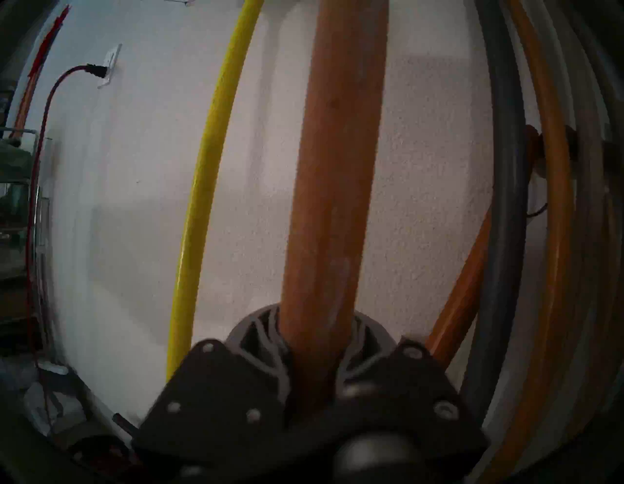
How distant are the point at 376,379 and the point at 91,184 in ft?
2.362

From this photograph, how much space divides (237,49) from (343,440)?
13.17 inches

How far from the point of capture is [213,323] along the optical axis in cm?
38.4

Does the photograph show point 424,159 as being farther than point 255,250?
No

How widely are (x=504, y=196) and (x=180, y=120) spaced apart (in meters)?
0.468

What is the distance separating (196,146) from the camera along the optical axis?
374 millimetres

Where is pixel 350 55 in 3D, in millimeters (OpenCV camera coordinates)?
(13, -57, 68)

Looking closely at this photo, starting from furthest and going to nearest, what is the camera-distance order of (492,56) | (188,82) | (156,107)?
(156,107)
(188,82)
(492,56)

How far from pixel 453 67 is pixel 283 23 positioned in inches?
9.93

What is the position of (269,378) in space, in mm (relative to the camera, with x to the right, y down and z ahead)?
(-12, 42, 67)

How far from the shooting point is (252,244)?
13.75 inches

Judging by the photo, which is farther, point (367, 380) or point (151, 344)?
point (151, 344)

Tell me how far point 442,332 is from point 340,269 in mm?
196

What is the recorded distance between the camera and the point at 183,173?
386 mm

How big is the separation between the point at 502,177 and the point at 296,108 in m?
0.259

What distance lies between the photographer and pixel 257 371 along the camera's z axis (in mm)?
70

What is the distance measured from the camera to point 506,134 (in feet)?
0.570

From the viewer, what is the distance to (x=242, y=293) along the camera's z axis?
1.182ft

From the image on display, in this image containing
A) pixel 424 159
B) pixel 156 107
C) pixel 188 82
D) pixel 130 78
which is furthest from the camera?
pixel 130 78

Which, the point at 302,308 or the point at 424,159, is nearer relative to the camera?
the point at 302,308

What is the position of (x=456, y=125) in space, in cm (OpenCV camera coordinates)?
(17.2, -13.0, 25.3)

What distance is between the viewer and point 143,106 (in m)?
0.417

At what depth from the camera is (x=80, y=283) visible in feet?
1.793
